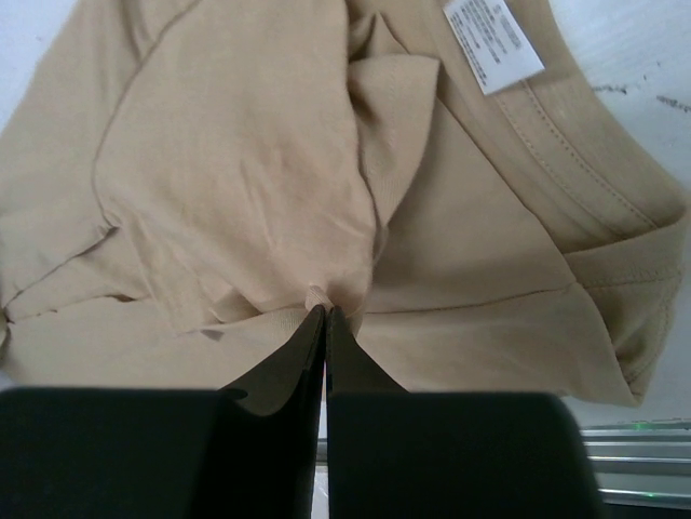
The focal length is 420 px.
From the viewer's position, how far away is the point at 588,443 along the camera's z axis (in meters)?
0.21

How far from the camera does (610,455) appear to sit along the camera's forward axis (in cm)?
21.3

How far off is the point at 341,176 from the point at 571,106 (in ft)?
0.28

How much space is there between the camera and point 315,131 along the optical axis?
0.553 feet

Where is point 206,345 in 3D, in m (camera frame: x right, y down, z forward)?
(-0.097, 0.055, 0.294)

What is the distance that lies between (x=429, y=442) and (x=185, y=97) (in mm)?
206

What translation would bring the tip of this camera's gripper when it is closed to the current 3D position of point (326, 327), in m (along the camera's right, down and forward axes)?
(0.001, 0.001, -0.025)

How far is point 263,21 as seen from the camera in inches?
6.48

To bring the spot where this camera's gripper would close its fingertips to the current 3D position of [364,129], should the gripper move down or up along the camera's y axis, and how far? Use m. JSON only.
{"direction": "up", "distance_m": 0.068}

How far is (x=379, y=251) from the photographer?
0.18 meters

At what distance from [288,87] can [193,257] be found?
115 mm

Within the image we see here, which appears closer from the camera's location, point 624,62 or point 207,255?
point 624,62

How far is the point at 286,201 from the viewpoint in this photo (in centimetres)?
18.9

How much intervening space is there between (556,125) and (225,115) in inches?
5.36

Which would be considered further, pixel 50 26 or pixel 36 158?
pixel 36 158

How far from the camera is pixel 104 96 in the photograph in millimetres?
224

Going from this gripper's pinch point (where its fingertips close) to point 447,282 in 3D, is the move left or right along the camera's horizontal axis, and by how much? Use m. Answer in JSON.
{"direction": "right", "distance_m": 0.051}

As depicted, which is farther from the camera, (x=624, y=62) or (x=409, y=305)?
(x=409, y=305)

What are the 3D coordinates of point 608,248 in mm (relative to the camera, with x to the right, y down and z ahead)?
(93, -6, 148)

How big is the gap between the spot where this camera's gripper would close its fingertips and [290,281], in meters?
0.06

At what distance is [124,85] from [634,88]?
0.732 feet

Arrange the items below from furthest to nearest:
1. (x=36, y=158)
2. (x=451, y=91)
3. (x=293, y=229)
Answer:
(x=36, y=158) > (x=293, y=229) > (x=451, y=91)

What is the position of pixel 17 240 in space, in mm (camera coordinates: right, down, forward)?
(-257, -20, 328)

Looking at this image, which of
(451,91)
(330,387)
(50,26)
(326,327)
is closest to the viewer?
(330,387)

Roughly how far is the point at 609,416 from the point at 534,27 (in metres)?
0.17

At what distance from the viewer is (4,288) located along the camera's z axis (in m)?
0.40

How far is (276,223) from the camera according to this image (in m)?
0.20
